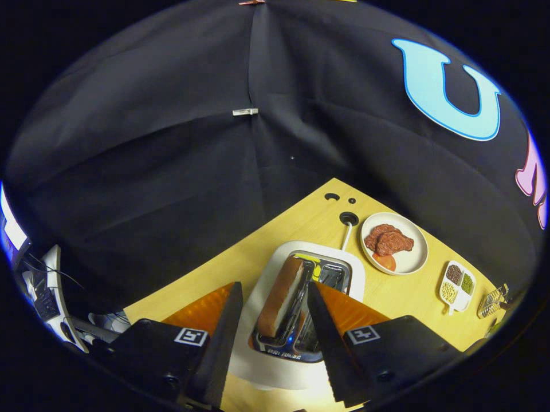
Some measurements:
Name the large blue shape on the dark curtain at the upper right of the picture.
The letter U
Tell me the distance from the viewpoint to the point at pixel (385, 261). (Unit: m) Reply in plain English.
Judging by eye, the point at pixel (385, 261) is 0.37 m from the camera.
Can you tell how far point (296, 310) is from the camera? (Unit: m) Reply in plain English.
The camera sees point (296, 310) at a depth of 0.16 m.
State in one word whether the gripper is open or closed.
Open
Next: the white plate at pixel (412, 260) or point (325, 157), which is closer to the camera? Reply in plain English.
Checking the white plate at pixel (412, 260) against point (325, 157), the one with less depth is the white plate at pixel (412, 260).
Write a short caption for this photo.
Robot gripper over a table with food
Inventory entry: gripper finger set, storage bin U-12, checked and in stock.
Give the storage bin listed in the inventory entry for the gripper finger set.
The gripper finger set is listed in storage bin U-12.
